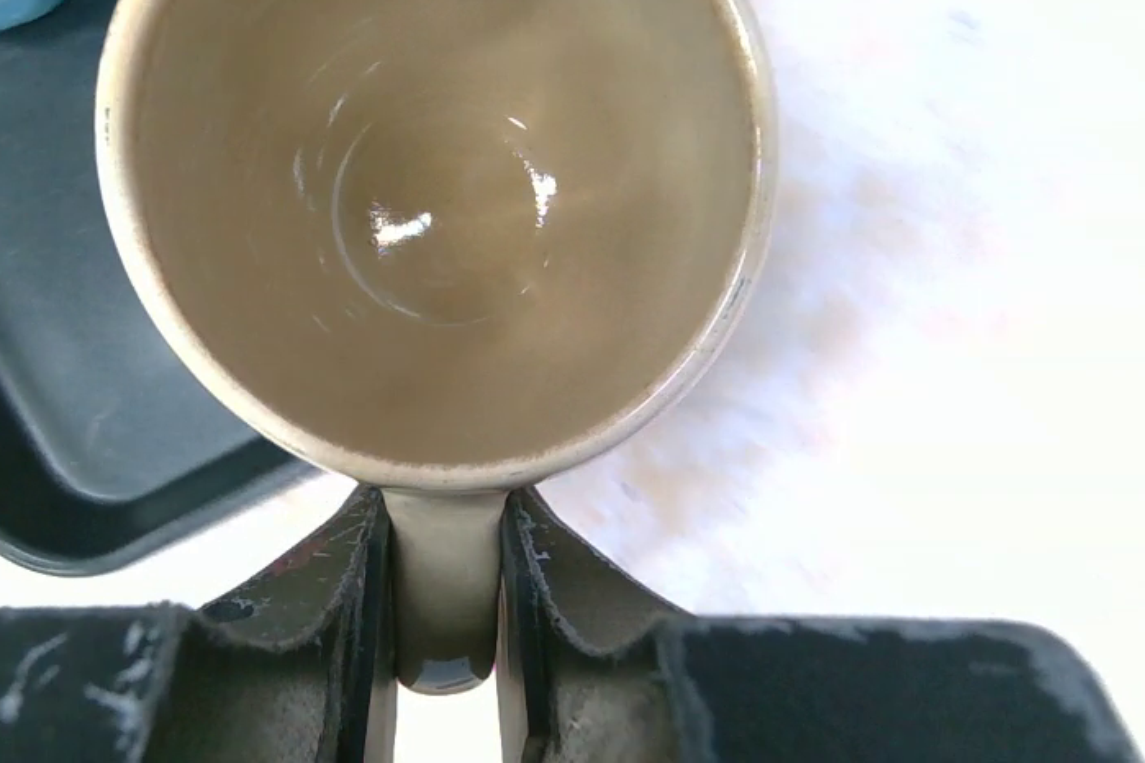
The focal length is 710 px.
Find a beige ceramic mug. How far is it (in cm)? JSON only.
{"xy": [438, 169], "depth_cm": 14.3}
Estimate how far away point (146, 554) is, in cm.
19.9
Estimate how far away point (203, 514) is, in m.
0.196
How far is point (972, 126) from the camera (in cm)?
19.4
